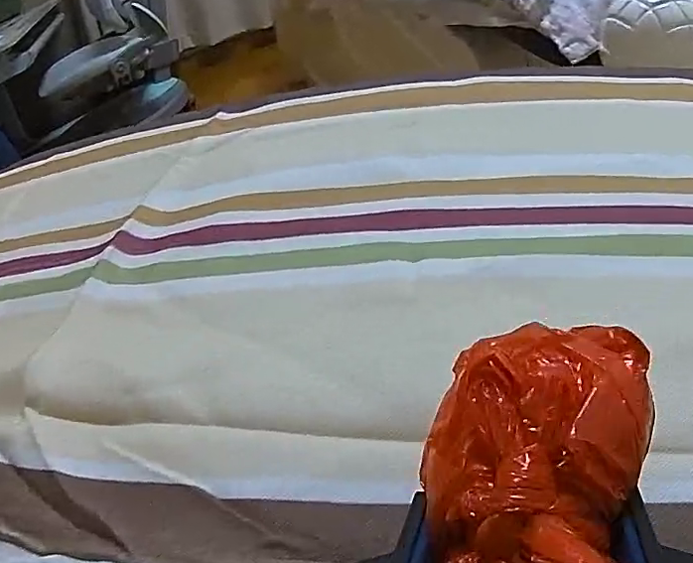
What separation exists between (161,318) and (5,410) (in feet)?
0.24

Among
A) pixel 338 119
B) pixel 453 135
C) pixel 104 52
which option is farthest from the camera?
pixel 104 52

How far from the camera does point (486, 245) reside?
8.09 inches

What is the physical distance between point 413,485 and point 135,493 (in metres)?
0.08

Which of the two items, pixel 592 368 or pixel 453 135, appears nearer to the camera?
pixel 592 368

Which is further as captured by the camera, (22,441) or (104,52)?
(104,52)

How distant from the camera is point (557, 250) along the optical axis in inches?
7.70

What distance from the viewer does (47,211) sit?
330 millimetres

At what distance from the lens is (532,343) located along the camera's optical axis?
3.89 inches

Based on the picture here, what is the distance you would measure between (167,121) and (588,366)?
13.77 inches

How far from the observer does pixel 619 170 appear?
226 mm

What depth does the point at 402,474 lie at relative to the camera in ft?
0.48

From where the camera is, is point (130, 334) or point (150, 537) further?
point (130, 334)

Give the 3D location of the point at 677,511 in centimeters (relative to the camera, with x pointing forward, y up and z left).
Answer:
(11.7, -5.3, -7.4)

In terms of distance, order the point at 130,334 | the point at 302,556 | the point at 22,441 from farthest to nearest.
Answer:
1. the point at 130,334
2. the point at 22,441
3. the point at 302,556

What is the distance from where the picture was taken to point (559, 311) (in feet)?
0.57

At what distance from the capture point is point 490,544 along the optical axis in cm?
8.2

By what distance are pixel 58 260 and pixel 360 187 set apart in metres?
0.15

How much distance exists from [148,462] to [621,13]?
428 millimetres

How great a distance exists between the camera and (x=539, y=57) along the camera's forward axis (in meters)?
0.52

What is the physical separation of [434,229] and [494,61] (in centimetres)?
47.0

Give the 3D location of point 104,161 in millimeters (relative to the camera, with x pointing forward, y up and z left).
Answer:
(361, 77, 157)

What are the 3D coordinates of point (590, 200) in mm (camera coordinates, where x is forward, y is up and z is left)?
(214, 32, -89)
